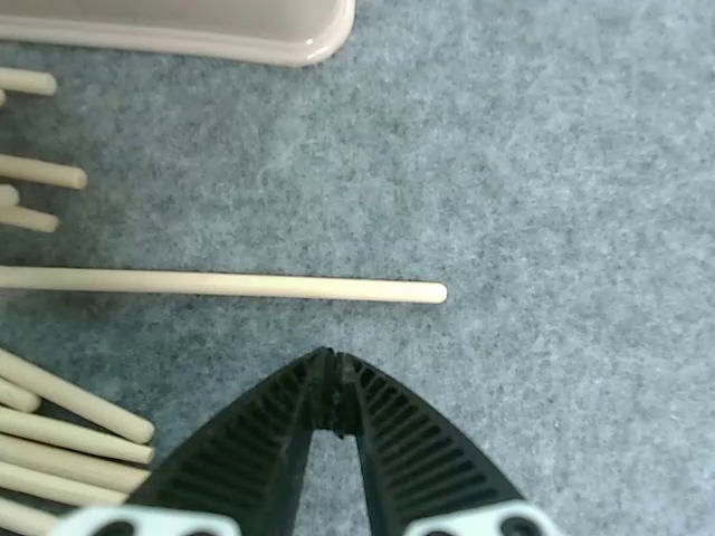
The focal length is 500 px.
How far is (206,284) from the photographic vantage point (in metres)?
0.14

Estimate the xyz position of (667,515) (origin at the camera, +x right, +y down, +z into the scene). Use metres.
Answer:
(0.081, 0.067, 0.137)

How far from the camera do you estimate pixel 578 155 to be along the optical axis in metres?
0.15

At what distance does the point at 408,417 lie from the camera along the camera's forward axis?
10.2 centimetres

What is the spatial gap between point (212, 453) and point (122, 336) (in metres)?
0.06

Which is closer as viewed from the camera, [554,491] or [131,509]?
[131,509]

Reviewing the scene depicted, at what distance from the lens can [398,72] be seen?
15.1cm

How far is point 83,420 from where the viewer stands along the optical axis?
13.0 centimetres

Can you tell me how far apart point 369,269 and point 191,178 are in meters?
0.06

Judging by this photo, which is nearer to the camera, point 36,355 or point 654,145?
point 36,355

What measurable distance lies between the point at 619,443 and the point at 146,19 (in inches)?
6.92

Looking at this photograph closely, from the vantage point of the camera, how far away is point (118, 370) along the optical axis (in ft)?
0.44

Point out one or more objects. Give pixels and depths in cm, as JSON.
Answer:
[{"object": "lone chopstick", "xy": [225, 285], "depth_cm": 13.5}]

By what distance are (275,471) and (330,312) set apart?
58mm

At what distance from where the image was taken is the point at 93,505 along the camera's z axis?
0.12 m

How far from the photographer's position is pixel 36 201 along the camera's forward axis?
0.455 ft

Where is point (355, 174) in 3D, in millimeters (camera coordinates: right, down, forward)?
(-4, -27, 146)
